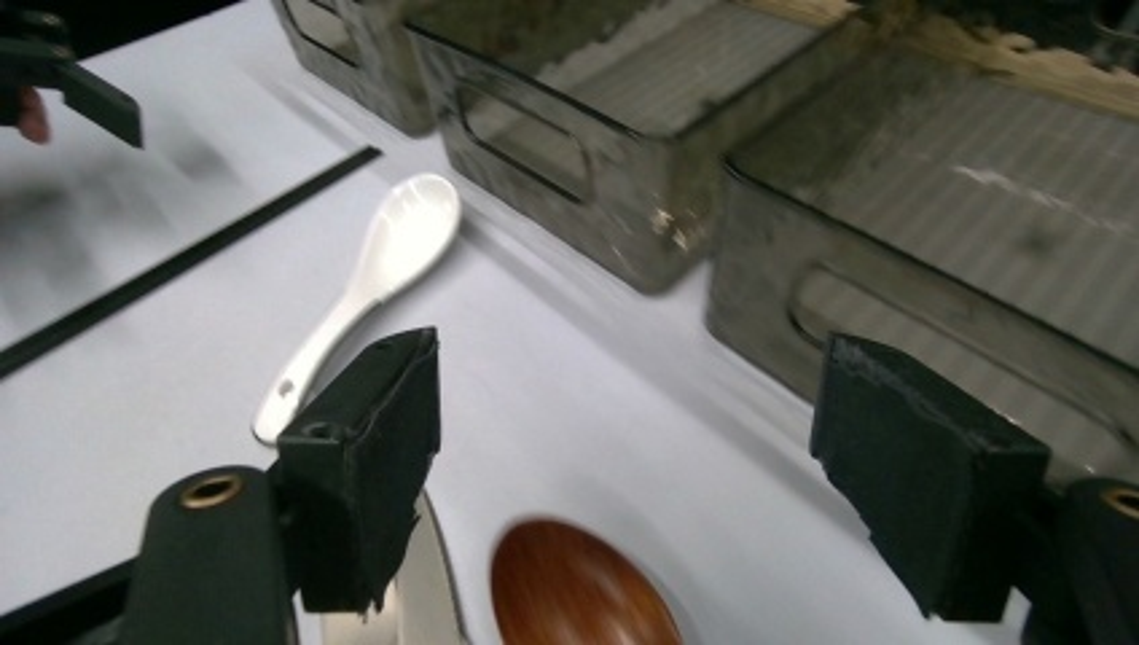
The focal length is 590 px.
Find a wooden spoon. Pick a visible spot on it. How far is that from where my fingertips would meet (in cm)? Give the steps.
Where the fingertips would meet: pixel (615, 356), depth ≈ 11.2 cm
Wooden spoon: pixel (576, 597), depth ≈ 16.0 cm
Forward = object depth − fingertip depth = 16.0 − 11.2 = 4.8 cm
Right of the fingertips ≈ -0.7 cm
Down from the fingertips ≈ 6.9 cm
Total distance = √(forward² + right² + down²) = √(4.8² + (-0.7)² + 6.9²) = 8.4 cm
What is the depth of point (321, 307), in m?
0.258
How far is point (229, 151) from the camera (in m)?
0.347
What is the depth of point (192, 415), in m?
0.229
